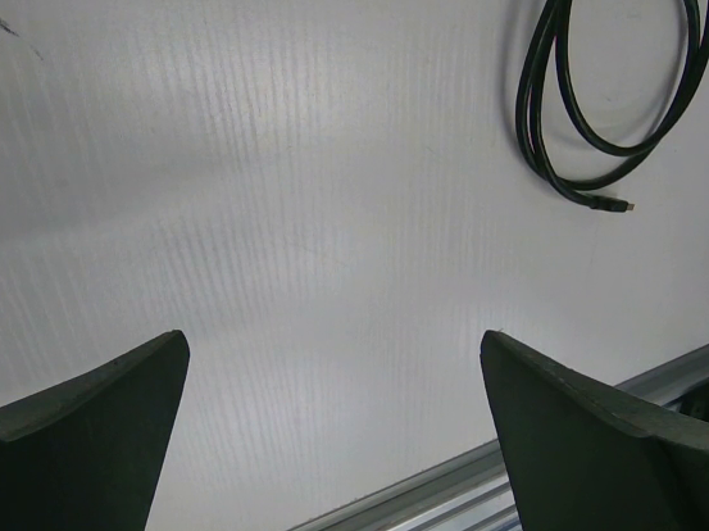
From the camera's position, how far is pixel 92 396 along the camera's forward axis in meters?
0.092

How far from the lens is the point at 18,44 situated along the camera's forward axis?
15.8cm

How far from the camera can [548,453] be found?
0.103m

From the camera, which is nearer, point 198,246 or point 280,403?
point 198,246

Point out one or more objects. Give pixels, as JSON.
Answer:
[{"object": "coiled cable", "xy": [523, 98]}]

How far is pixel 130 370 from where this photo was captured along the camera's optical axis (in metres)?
0.108

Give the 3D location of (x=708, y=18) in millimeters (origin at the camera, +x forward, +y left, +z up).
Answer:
(295, -201, 140)

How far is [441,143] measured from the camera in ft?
0.811

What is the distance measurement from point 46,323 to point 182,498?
0.382 ft

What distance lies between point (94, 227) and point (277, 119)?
0.272 ft

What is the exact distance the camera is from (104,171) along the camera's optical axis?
0.182 metres

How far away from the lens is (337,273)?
0.245 m

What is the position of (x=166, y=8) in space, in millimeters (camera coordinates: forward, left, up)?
(174, 65, 89)

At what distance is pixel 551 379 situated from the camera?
10.3cm

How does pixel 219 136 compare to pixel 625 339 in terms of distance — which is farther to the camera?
pixel 625 339

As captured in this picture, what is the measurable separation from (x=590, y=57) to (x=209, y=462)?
0.290 m

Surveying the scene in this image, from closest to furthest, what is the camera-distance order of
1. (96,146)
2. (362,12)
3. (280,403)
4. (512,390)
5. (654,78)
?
(512,390), (96,146), (362,12), (280,403), (654,78)

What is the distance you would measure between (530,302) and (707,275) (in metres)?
0.196
